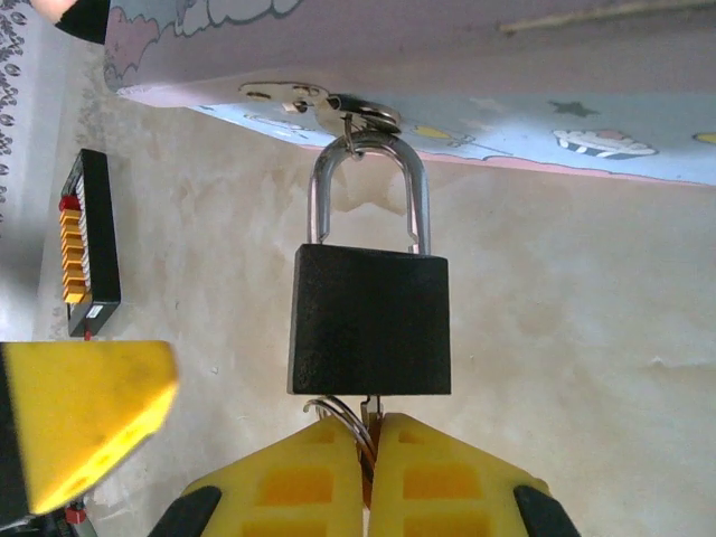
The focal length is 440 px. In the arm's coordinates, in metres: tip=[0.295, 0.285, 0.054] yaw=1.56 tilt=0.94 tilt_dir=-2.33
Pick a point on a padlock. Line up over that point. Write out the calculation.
Padlock: pixel (371, 308)
Going straight down, the gripper lands at: (468, 412)
Gap right in the picture ~ 0.012 m (measured parallel to the ground, though from here the point appears left of the landing spot)
Gap up in the picture ~ 0.027 m
Picture right, in the arm's axes = (cos(yaw), sin(yaw)) = (cos(1.56), sin(1.56)) = (0.011, 1.000)
Picture up, in the arm's axes = (-sin(yaw), cos(yaw)) = (-1.000, 0.011)
Move = gap right * picture right + gap up * picture up = 0.012 * (0.011, 1.000) + 0.027 * (-1.000, 0.011) = (-0.027, 0.012) m
Target = tip + move = (0.295, 0.285) + (-0.027, 0.012) = (0.268, 0.297) m
Distance to move = sqrt((-0.027)**2 + 0.012**2) = 0.030 m
Lined up before the move (within 0.02 m)? 0.030 >= 0.02, so no
